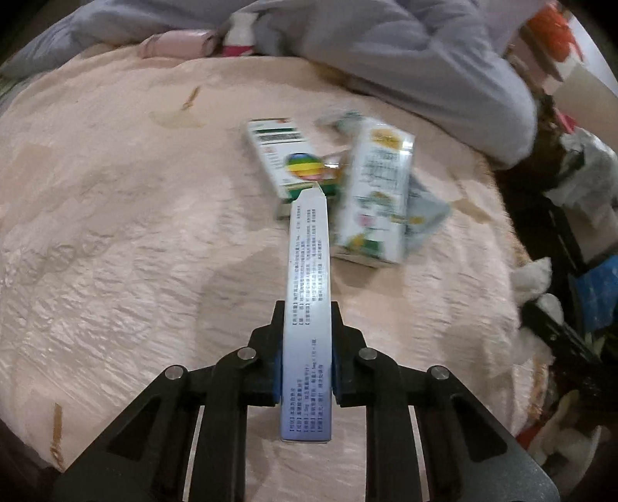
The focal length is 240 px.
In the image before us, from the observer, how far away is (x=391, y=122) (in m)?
0.295

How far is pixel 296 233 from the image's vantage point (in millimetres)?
110

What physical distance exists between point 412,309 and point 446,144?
280 mm

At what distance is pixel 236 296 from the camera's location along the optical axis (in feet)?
0.463

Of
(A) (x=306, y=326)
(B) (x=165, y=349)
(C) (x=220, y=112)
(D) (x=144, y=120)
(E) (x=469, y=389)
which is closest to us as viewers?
(A) (x=306, y=326)

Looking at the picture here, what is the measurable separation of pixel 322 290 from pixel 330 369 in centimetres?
3.2

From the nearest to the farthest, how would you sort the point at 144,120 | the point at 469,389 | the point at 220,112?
the point at 469,389 < the point at 144,120 < the point at 220,112

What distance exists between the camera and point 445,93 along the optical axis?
232mm

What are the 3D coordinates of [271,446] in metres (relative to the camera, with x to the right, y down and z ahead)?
(-0.020, 0.107, 0.097)

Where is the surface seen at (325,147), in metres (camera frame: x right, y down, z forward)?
(0.019, -0.113, 0.244)

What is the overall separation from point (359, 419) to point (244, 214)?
164 mm

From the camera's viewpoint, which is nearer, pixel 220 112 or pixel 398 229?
pixel 398 229

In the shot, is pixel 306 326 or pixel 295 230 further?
pixel 295 230

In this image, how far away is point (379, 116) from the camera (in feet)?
0.963

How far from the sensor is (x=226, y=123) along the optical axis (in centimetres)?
22.4

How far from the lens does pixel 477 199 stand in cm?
27.0

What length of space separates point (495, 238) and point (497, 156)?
0.186m

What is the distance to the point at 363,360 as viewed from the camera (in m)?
0.073

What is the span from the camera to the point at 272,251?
16.5cm

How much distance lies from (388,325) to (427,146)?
274 mm

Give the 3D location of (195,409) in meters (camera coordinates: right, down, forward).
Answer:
(-0.039, 0.055, 0.062)

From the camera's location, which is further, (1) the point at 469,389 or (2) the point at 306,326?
(1) the point at 469,389

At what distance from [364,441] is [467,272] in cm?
18.4
